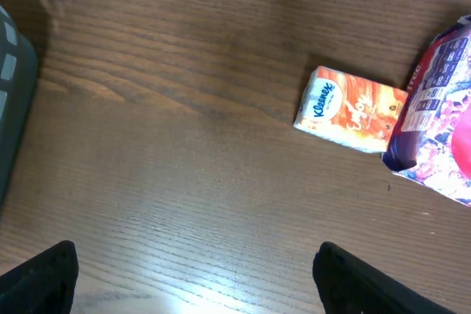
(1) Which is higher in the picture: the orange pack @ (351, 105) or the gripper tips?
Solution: The orange pack @ (351, 105) is higher in the picture.
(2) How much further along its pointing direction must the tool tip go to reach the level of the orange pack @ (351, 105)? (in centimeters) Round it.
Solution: Looks like 15 cm.
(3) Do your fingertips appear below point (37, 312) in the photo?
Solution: No.
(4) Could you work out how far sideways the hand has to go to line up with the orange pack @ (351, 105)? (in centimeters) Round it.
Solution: It's 13 cm to the right.
